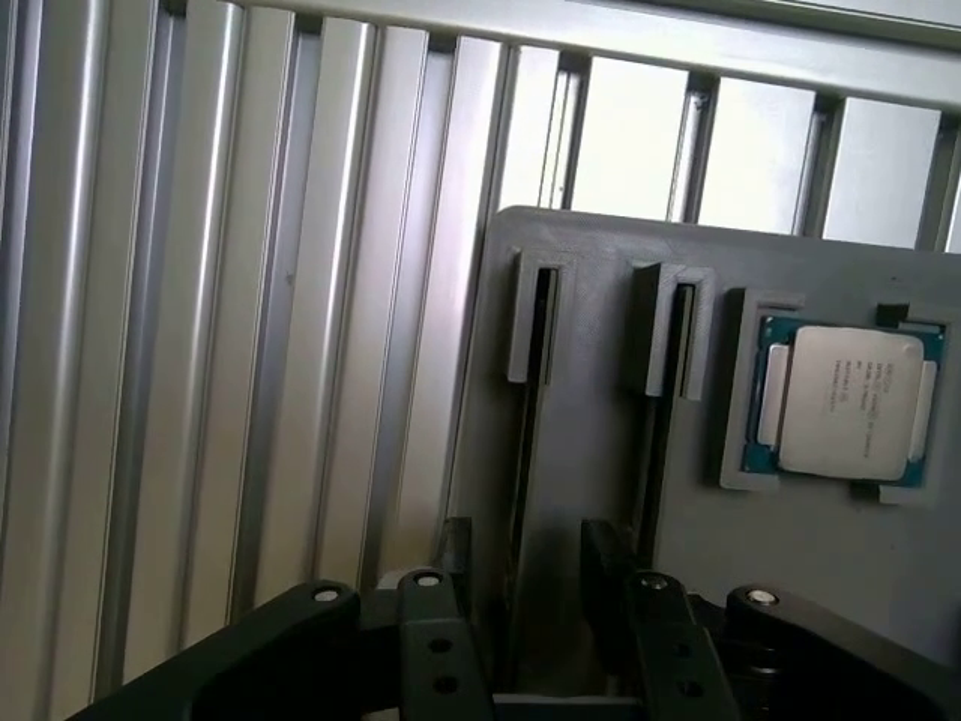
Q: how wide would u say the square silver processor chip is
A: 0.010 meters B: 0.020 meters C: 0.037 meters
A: C
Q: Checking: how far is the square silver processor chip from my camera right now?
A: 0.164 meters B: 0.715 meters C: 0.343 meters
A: A
